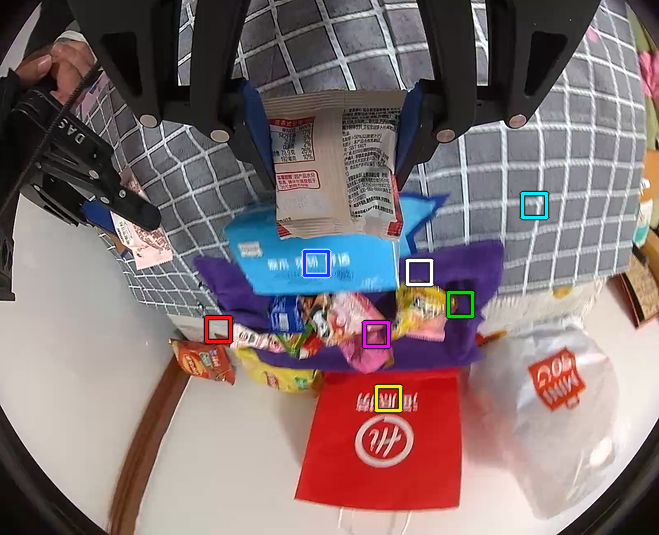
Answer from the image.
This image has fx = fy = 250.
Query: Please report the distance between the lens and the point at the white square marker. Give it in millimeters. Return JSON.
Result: {"value_mm": 243}
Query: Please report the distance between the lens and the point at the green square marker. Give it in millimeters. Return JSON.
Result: {"value_mm": 257}
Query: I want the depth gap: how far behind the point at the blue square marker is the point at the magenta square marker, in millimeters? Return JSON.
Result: {"value_mm": 61}
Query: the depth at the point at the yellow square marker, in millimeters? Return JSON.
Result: {"value_mm": 339}
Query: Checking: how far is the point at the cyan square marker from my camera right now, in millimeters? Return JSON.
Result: {"value_mm": 199}
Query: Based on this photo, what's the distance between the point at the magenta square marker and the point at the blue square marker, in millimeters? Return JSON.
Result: {"value_mm": 125}
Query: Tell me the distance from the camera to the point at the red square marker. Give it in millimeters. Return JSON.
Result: {"value_mm": 462}
